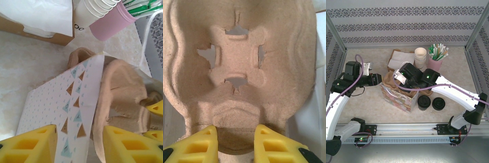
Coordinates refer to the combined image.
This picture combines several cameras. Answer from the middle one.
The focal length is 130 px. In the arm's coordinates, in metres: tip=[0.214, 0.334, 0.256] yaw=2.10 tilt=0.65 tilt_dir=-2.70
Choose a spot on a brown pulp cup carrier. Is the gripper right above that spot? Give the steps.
Brown pulp cup carrier: pixel (235, 68)
Going straight down, the gripper lands at: (236, 133)
Gap right in the picture: about 0.001 m
Gap up in the picture: about 0.056 m
Picture right, in the arm's axes = (cos(yaw), sin(yaw)) = (cos(2.10), sin(2.10)) = (-0.505, 0.863)
Picture up, in the arm's axes = (-sin(yaw), cos(yaw)) = (-0.863, -0.505)
Move = gap right * picture right + gap up * picture up = 0.001 * (-0.505, 0.863) + 0.056 * (-0.863, -0.505) = (-0.049, -0.027) m
Target = tip + move = (0.214, 0.334) + (-0.049, -0.027) = (0.165, 0.307) m
Distance to move = sqrt((-0.049)^2 + (-0.027)^2) = 0.056 m
Lined up (within 0.02 m)? 0.056 >= 0.02, so no
